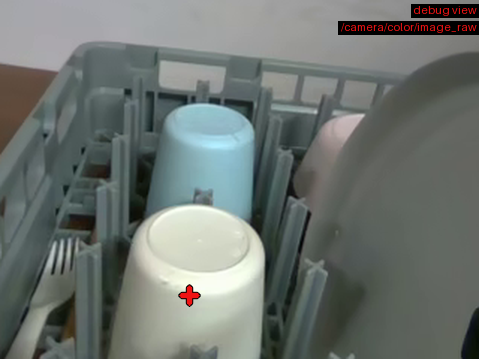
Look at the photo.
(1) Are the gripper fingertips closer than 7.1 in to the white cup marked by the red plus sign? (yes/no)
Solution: yes
